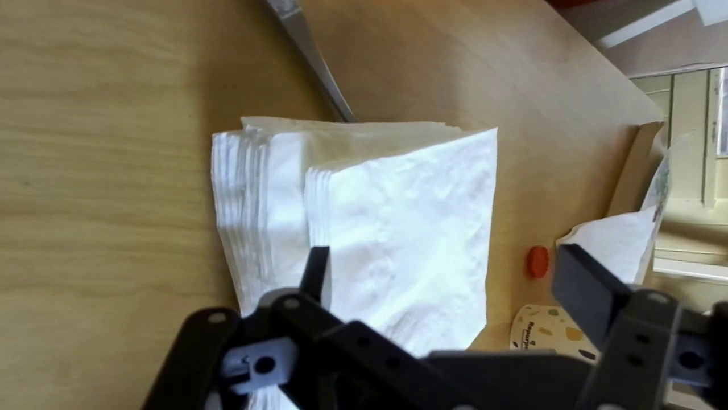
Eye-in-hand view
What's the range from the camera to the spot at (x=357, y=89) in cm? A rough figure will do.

25 centimetres.

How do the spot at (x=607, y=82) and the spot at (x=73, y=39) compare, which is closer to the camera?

The spot at (x=73, y=39).

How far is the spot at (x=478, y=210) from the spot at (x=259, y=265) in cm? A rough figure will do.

15 centimetres.

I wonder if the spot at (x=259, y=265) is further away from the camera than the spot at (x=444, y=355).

Yep.

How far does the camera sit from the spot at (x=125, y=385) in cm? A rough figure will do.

17 centimetres.

